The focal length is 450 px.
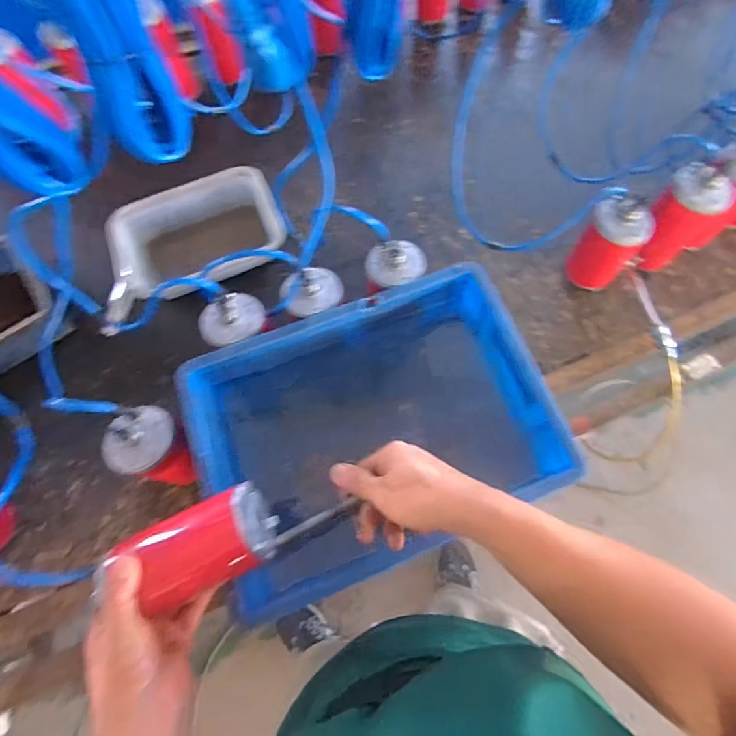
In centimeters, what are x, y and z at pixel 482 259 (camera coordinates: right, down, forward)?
(19.6, -18.6, 73.2)

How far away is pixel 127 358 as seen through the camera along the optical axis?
2.325 ft

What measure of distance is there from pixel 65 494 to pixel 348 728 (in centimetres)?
53.6

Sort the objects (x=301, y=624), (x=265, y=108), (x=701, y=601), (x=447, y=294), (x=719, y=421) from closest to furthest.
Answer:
(x=701, y=601) < (x=447, y=294) < (x=265, y=108) < (x=301, y=624) < (x=719, y=421)

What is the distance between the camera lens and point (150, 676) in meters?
0.399

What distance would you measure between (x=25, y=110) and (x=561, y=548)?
1.764 feet

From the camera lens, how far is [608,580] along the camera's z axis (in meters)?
0.327

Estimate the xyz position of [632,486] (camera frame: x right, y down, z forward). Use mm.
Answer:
(808, 355, 1341)

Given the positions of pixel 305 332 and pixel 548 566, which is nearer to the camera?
pixel 548 566

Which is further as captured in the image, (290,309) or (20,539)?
(20,539)

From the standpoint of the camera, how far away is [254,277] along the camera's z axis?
62.4cm

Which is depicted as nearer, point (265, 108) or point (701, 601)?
point (701, 601)

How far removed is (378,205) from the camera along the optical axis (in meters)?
0.801

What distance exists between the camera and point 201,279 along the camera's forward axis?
1.846ft

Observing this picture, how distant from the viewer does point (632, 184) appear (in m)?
0.683

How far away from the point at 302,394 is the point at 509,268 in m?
0.402

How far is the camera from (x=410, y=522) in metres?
0.402

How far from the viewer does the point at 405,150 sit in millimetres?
809

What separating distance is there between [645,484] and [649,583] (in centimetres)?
121.6

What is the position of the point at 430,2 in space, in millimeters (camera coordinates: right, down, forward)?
(129, -756, 856)

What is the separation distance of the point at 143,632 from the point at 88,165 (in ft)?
1.335

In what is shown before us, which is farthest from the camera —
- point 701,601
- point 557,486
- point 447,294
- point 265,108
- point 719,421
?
point 719,421

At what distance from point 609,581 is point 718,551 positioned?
156.6cm
